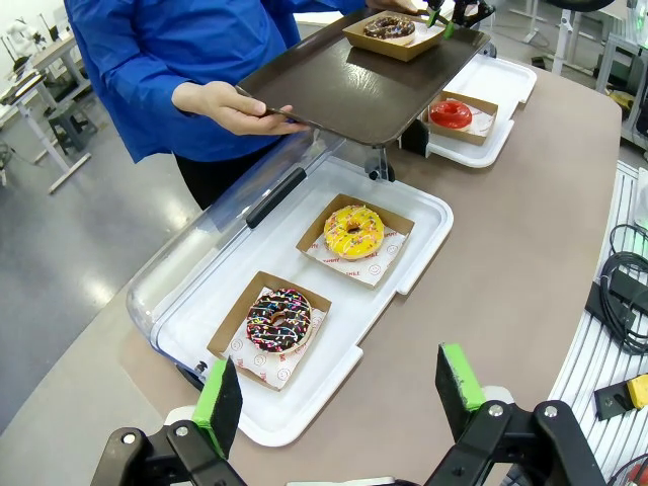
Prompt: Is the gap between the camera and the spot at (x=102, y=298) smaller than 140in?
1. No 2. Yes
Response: 2

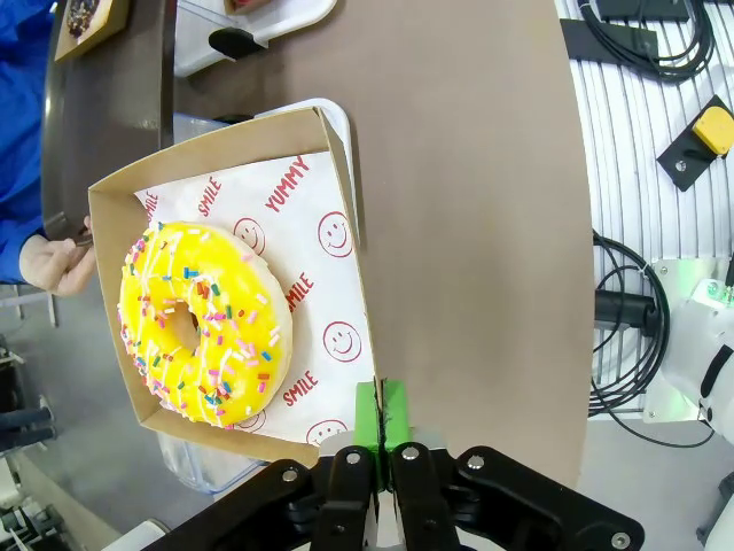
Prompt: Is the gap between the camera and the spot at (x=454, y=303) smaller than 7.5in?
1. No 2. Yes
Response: 1

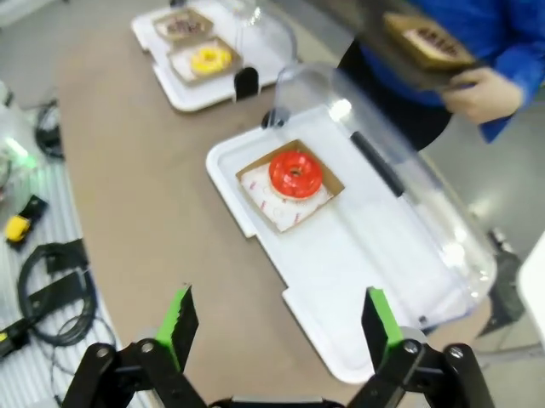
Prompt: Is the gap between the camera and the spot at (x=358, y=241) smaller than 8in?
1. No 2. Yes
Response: 1

